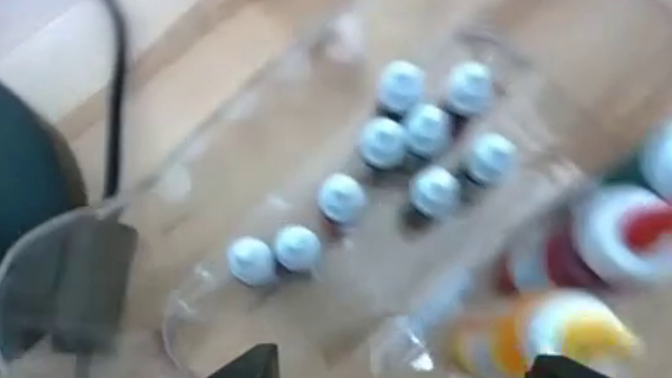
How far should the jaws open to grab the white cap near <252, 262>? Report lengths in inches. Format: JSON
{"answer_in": 0.8}
